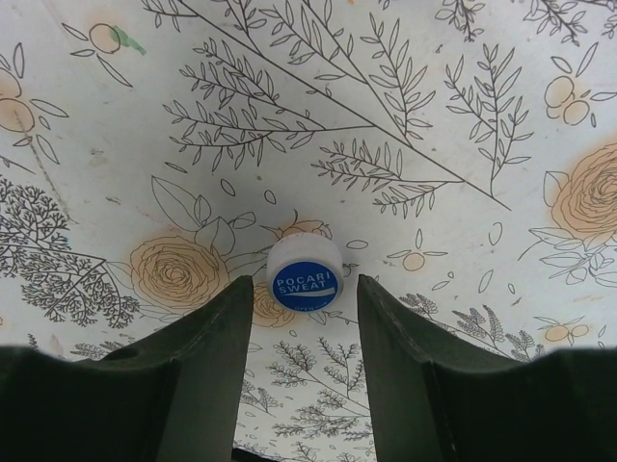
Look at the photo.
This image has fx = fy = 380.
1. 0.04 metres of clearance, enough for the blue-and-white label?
yes
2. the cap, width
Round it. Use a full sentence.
To fit around the cap, the fingers should spread 0.03 metres.
